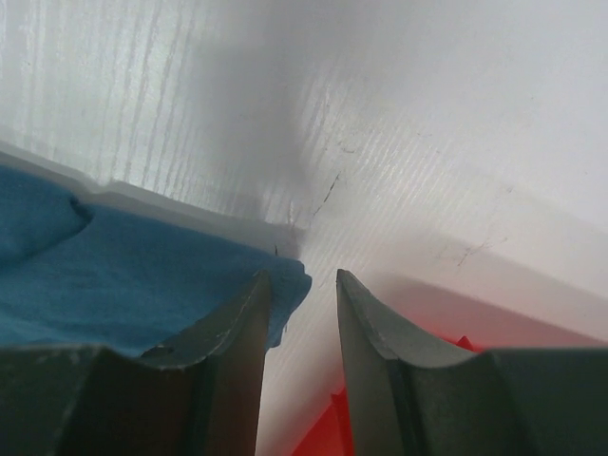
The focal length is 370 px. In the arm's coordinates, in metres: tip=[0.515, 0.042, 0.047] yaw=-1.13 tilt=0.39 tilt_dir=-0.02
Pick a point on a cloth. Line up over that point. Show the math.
Cloth: pixel (98, 275)
Going straight down, the gripper lands at: (291, 241)
Offset right in the picture ≈ -0.082 m
Offset up in the picture ≈ -0.001 m
Picture right, in the arm's axes = (cos(yaw), sin(yaw)) = (cos(-1.13), sin(-1.13)) = (0.427, -0.904)
Picture up, in the arm's axes = (-sin(yaw), cos(yaw)) = (0.904, 0.427)
Move = offset right * picture right + offset up * picture up = -0.082 * (0.427, -0.904) + (-0.001) * (0.904, 0.427) = (-0.036, 0.074) m
Target = tip + move = (0.515, 0.042) + (-0.036, 0.074) = (0.479, 0.116) m
Distance to move = sqrt((-0.036)^2 + 0.074^2) = 0.082 m
Lined up before moving (within 0.02 m)? 0.082 >= 0.02, so no
